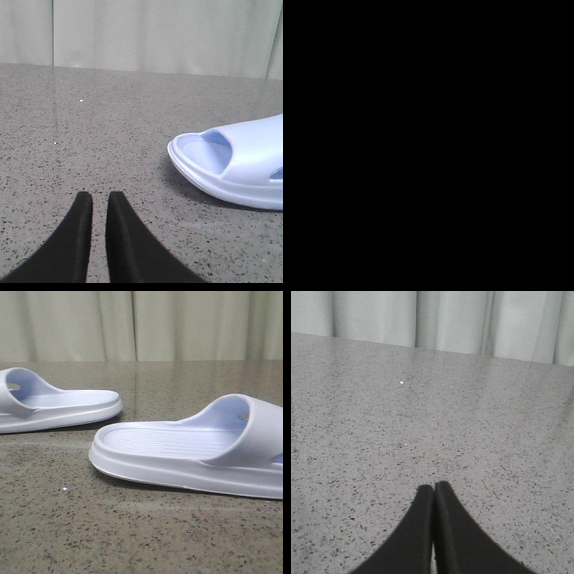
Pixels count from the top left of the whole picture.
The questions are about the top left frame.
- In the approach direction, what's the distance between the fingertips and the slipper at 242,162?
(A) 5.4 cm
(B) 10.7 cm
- B
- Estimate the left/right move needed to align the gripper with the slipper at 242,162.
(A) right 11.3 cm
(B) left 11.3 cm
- A
